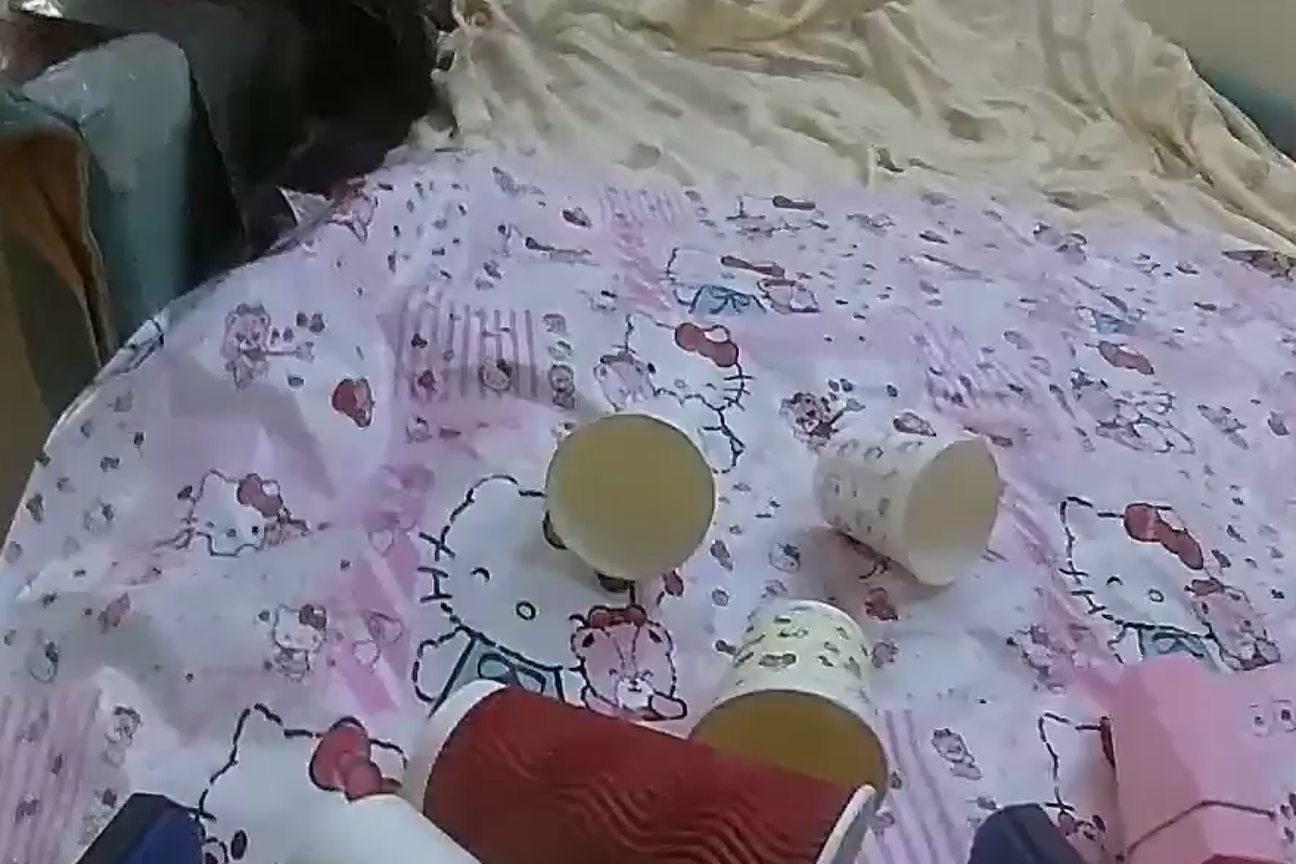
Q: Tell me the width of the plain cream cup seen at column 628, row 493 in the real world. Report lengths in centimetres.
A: About 7.1 centimetres, judging by the image.
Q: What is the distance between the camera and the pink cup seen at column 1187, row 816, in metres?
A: Approximately 0.261 metres.
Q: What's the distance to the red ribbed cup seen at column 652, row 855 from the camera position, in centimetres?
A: Approximately 22.8 centimetres.
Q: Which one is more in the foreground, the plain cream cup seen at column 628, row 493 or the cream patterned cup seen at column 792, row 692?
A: It looks like the cream patterned cup is nearer.
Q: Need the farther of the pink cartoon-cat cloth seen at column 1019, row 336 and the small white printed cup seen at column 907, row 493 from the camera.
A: The pink cartoon-cat cloth is further.
